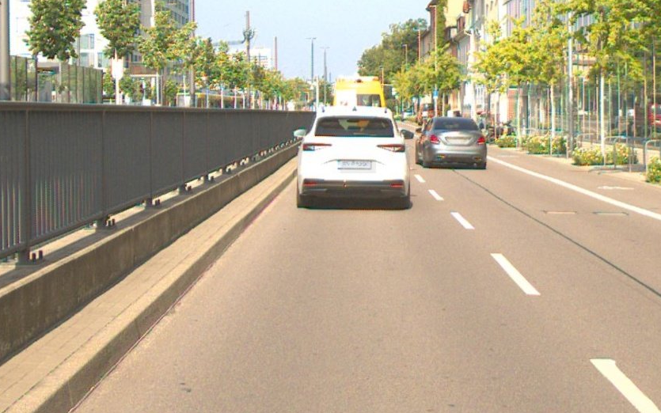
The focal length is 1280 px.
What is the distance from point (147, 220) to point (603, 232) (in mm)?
7273

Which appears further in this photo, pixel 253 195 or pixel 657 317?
pixel 253 195

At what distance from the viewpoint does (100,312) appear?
883 centimetres

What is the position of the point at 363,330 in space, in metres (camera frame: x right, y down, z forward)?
(0.24, 0.84, 9.18)

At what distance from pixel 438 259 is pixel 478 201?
9126 mm

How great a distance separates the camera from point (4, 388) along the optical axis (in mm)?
6522

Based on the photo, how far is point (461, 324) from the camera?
9.54m

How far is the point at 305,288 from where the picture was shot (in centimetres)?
1129

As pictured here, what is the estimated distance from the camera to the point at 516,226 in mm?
17456

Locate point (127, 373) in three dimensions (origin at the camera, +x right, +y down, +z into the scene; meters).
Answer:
(-1.20, 0.94, 7.74)

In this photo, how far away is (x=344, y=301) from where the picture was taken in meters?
10.5

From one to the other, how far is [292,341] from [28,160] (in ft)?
6.89

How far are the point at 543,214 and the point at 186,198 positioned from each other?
7.08 meters

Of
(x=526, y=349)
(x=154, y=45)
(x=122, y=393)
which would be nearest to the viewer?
(x=122, y=393)

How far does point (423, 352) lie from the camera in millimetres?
8411

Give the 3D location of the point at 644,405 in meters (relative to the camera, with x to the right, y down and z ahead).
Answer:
(1.70, 1.02, 6.94)

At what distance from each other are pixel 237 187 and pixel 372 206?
2.38 metres

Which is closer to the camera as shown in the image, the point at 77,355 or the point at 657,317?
the point at 77,355

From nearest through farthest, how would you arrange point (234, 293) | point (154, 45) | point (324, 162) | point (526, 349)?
point (526, 349) < point (234, 293) < point (324, 162) < point (154, 45)

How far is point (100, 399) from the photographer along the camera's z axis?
7011 millimetres

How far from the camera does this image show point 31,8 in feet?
129

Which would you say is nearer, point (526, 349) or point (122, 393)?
point (122, 393)

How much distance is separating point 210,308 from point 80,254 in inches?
56.5
